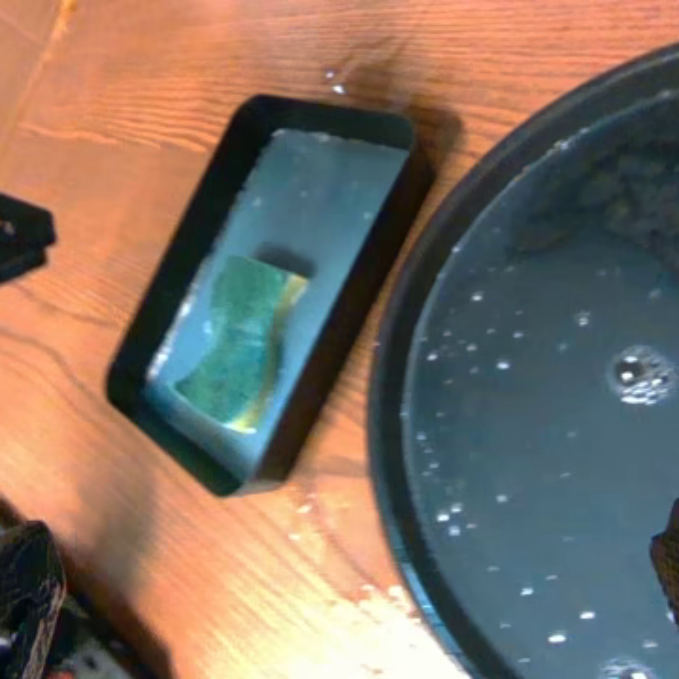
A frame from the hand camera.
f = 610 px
Prompt: How long does the dark teal rectangular tray measure from end to end? Roughly is fine.
Response: 277 millimetres

Prompt: I need the actual distance from the green sponge at column 240, row 340 to the dark teal rectangular tray at column 368, row 189, not the on-screen one. Roughly is fine.
Response: 138 millimetres

Prompt: Camera-to-green sponge range? Roughly is fine.
Response: 424 millimetres

Prompt: Where along the depth axis is the dark teal rectangular tray, counting from the camera? Roughly is fine.
Response: 429 millimetres

